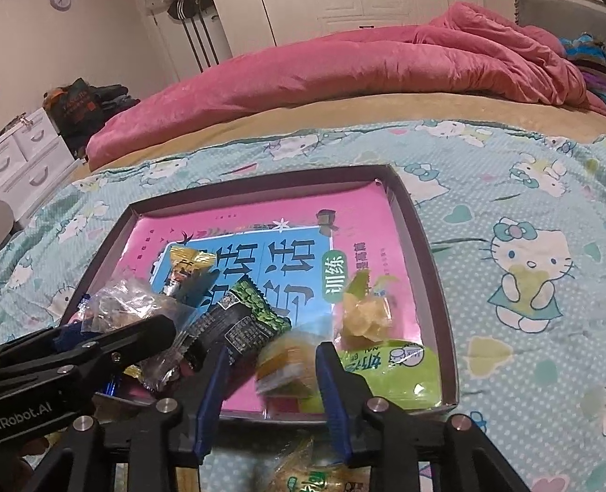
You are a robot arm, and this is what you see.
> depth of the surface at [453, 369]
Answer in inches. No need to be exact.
Looks like 5 in.
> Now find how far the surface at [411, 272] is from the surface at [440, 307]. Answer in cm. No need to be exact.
Estimated: 5 cm.
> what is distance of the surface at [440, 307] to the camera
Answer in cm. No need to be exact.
Estimated at 16 cm.
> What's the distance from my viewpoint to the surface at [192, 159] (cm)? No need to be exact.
The camera is 42 cm from the surface at [192, 159].
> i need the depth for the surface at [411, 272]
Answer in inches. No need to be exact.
8 in.
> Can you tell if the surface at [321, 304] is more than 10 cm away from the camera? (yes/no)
yes
